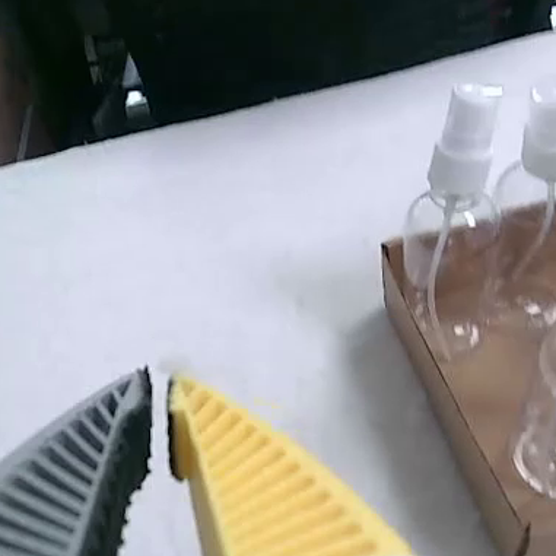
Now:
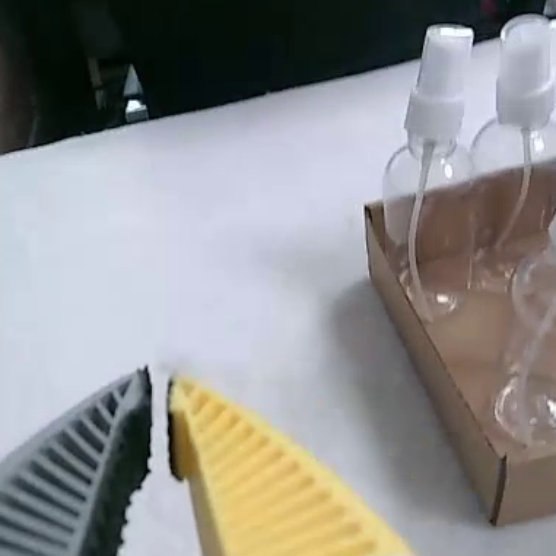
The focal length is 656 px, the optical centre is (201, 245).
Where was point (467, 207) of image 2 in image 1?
[488, 250]
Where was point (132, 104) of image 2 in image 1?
[132, 96]
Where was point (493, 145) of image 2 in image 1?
[518, 189]
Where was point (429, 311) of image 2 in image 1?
[447, 348]
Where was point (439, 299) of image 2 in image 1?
[457, 332]
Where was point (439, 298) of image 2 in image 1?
[457, 330]
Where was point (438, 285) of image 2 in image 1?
[456, 318]
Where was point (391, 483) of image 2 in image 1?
[413, 534]
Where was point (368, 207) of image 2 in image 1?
[386, 245]
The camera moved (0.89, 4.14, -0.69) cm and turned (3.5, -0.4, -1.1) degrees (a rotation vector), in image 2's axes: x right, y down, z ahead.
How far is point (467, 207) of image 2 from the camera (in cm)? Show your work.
Same point in image 1: (488, 250)
Lens distortion: small
Without the rotation = (488, 250) rotated by (-3.5, 0.4, 1.1) degrees = (494, 296)
Shift in y = 296 - 207 = 89 px
Pixels from centre = 296 - 245 = 51 px
Depth = (focal length × move down - pixels from centre × move ahead) / shift = (656 × 4.14 - 51 × (-0.69)) / 89 = (2715.84 - (-35.19)) / 89 = 2751.03 / 89 = 30.9 cm
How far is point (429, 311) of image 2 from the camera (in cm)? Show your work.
Same point in image 1: (447, 348)
Lens distortion: small
Without the rotation = (447, 348) rotated by (-3.5, 0.4, 1.1) degrees = (453, 395)
Shift in y = 395 - 311 = 84 px
Pixels from centre = 395 - 245 = 150 px
Depth = (focal length × move down - pixels from centre × move ahead) / shift = (656 × 4.14 - 150 × (-0.69)) / 84 = (2715.84 - (-103.5)) / 84 = 2819.34 / 84 = 33.6 cm
